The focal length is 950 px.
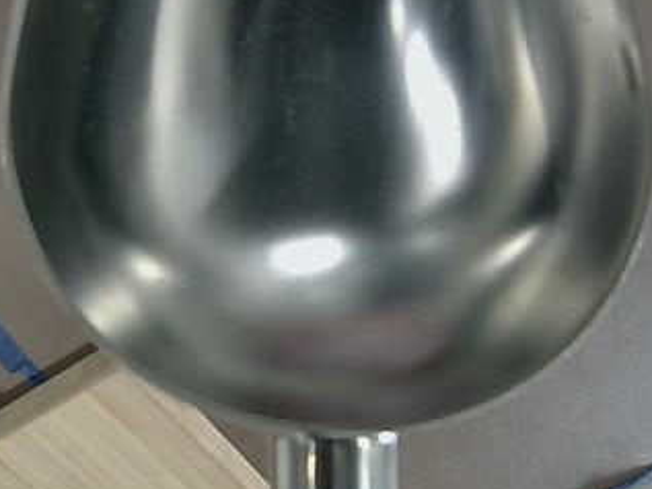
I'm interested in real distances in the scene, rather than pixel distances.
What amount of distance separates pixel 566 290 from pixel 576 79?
32mm

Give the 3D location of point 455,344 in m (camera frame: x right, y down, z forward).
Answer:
(0.017, 0.013, 0.127)

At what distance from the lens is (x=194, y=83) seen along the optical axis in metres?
0.121

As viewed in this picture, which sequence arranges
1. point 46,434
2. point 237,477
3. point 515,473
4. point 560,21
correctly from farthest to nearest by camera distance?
point 515,473
point 237,477
point 46,434
point 560,21

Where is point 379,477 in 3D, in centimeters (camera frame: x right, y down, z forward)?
(0.7, 2.9, 11.9)

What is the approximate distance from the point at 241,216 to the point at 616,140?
0.214 feet

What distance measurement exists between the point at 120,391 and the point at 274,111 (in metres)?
0.242

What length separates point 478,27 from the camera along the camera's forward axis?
13.1 centimetres

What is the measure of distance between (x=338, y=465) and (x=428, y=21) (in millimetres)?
59

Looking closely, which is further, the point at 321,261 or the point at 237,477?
the point at 237,477

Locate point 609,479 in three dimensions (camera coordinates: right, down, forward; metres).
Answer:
(0.126, 0.105, 0.436)

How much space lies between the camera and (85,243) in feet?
0.413

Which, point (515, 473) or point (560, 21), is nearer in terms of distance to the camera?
point (560, 21)

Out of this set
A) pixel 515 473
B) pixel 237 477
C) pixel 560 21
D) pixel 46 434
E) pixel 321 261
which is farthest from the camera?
pixel 515 473

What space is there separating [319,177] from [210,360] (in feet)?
0.091

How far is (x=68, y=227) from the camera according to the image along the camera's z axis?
4.99 inches

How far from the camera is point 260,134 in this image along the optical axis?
121 millimetres

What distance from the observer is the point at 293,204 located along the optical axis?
121mm

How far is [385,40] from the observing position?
125mm

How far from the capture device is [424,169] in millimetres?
125

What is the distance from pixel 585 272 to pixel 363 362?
0.127ft

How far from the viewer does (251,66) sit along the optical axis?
0.121 metres

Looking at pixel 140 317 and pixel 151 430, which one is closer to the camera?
pixel 140 317
